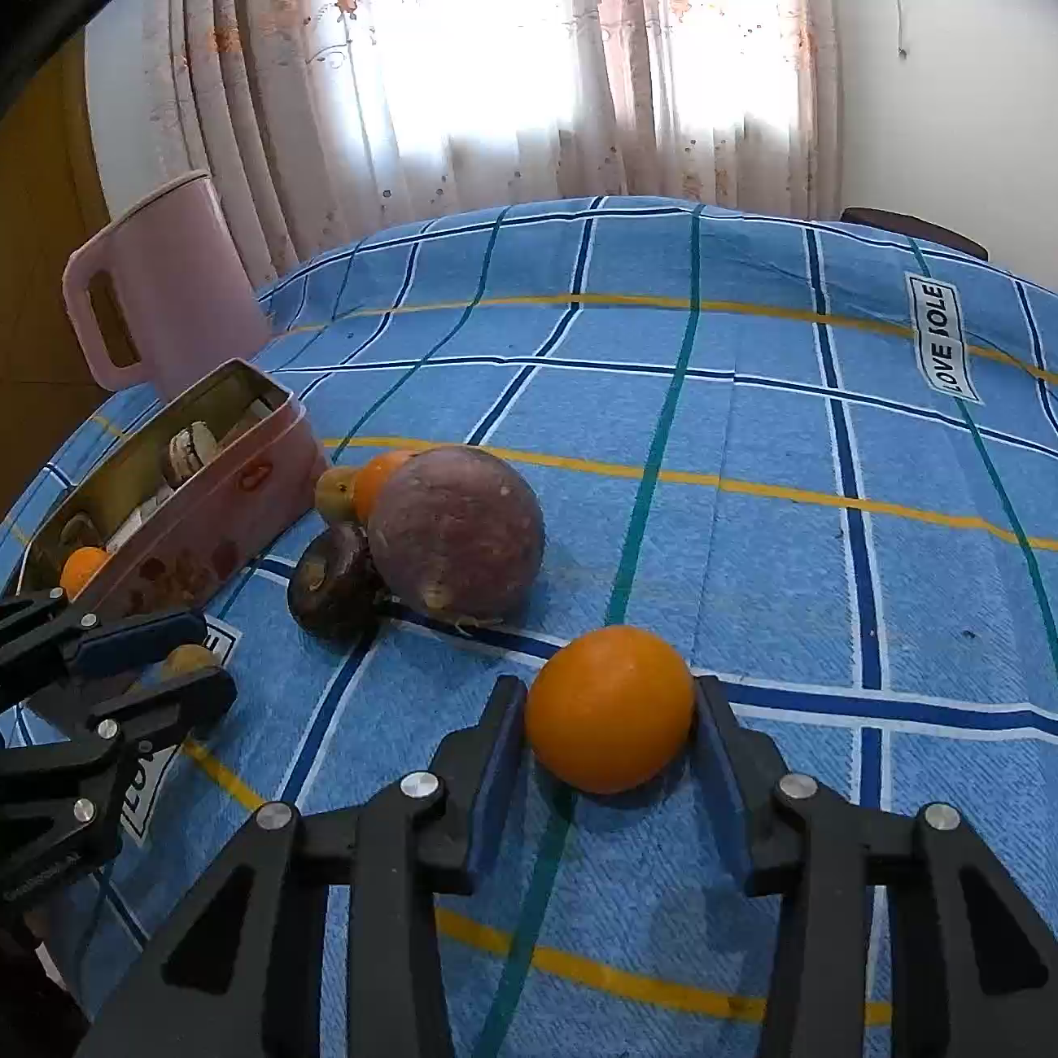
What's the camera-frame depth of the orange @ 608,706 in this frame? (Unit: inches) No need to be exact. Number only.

4

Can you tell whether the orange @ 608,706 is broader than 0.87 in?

Yes

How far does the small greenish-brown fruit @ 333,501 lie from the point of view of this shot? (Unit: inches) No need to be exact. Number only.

7

